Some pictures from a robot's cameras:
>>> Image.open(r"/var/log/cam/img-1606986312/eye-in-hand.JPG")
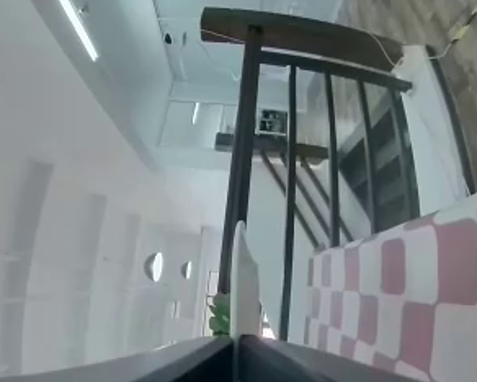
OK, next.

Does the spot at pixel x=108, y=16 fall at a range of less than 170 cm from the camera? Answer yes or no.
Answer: No.
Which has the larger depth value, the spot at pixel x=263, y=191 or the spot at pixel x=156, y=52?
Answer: The spot at pixel x=156, y=52.
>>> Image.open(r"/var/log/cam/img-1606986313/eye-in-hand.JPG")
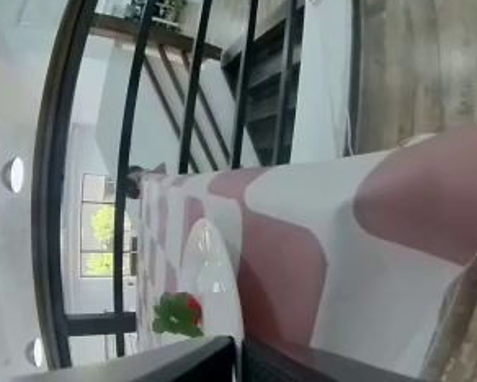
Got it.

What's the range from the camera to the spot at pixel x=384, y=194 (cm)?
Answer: Approx. 9 cm.
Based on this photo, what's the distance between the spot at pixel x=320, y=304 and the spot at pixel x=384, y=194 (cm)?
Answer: Approx. 5 cm.
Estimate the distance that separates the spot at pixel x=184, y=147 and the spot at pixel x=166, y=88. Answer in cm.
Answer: Approx. 165 cm.
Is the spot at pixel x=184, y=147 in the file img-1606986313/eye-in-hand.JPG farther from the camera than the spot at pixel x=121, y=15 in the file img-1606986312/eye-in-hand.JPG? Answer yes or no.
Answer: No.
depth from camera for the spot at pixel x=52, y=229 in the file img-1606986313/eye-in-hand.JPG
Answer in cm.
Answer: Approx. 60 cm.
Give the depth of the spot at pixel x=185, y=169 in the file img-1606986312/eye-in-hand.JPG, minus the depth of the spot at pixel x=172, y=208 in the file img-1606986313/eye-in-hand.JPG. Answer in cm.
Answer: 353 cm.
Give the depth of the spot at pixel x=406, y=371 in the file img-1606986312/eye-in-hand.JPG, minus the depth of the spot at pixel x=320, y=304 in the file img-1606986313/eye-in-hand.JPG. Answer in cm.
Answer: 16 cm.
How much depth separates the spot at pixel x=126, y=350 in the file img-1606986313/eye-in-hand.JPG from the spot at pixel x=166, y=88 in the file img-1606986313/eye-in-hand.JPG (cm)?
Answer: Approx. 144 cm.
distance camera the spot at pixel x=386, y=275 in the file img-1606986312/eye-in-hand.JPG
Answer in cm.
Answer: Approx. 36 cm.
